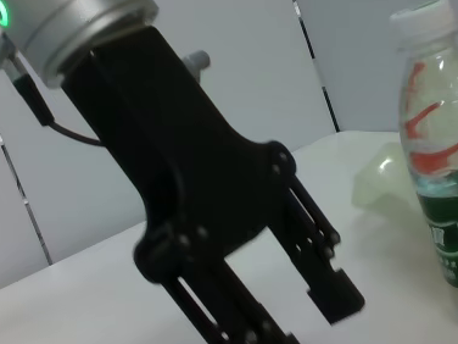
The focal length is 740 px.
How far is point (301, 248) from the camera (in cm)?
33.9
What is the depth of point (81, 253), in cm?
83.5
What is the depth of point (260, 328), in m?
0.30
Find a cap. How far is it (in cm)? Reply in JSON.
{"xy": [425, 23], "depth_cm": 37.2}
